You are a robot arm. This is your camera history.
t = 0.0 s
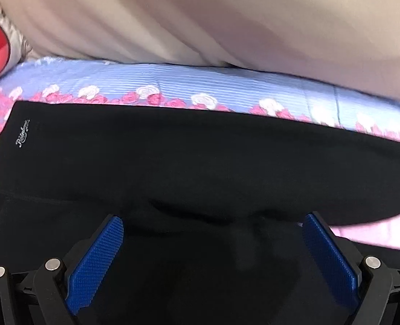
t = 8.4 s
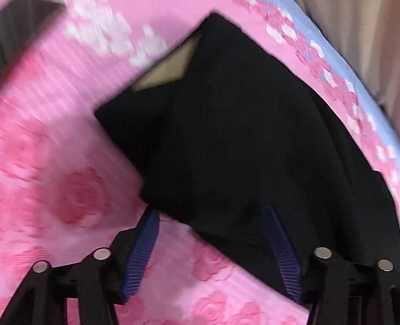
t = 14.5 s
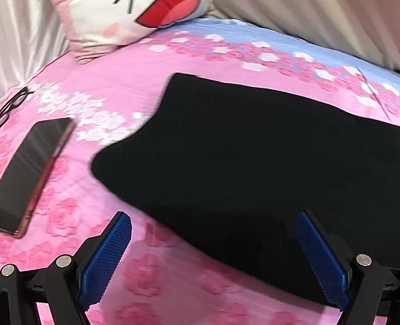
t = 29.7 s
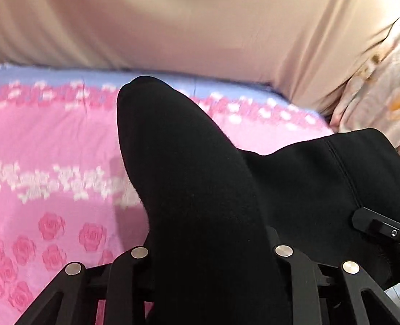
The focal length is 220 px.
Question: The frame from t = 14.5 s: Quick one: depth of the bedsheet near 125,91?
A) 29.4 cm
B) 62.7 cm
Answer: A)

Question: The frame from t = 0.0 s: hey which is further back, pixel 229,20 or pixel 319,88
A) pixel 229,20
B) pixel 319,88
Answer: B)

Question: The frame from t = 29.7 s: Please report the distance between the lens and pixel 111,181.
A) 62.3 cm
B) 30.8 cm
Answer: B)

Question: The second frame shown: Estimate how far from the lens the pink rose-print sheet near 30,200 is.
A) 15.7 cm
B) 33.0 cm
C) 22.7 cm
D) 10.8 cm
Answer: D)

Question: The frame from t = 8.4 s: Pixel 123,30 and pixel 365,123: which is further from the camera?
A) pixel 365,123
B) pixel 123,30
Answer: A)

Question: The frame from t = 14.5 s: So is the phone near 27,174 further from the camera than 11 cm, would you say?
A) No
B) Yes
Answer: B)

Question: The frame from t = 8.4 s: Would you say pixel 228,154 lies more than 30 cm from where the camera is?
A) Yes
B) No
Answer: B)

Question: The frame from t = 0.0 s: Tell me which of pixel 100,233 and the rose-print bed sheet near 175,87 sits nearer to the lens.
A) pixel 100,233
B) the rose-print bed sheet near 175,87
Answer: A)

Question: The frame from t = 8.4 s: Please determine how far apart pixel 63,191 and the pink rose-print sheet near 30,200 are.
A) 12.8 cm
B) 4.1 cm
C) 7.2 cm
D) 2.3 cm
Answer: D)

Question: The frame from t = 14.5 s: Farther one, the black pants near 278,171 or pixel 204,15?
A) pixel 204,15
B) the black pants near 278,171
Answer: A)

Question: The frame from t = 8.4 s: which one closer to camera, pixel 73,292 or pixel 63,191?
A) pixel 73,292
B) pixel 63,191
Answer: A)

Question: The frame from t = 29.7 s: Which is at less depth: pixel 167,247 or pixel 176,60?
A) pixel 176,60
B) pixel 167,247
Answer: B)

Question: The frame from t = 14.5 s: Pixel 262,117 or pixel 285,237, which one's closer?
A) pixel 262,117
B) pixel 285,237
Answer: B)

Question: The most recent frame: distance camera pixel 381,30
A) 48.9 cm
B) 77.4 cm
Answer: A)

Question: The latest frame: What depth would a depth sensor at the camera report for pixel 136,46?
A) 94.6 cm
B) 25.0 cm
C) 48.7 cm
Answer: C)

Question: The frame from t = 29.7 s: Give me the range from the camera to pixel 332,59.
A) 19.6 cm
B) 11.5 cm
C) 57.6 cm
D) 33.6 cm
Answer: C)

